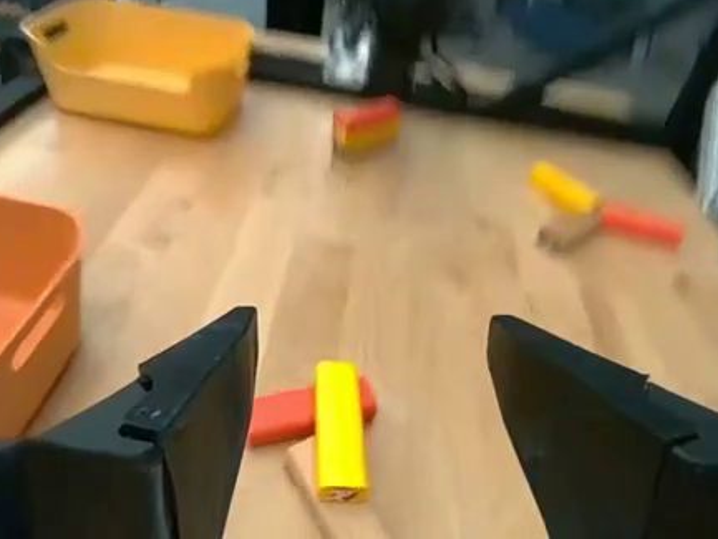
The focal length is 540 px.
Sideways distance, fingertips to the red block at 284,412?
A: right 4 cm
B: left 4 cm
B: left 4 cm

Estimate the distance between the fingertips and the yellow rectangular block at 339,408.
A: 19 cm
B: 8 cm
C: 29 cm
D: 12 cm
A: 19 cm

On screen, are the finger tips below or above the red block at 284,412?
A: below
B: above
B: above

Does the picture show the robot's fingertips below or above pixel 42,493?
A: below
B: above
B: above

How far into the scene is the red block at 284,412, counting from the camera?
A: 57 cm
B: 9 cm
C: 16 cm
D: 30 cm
D: 30 cm

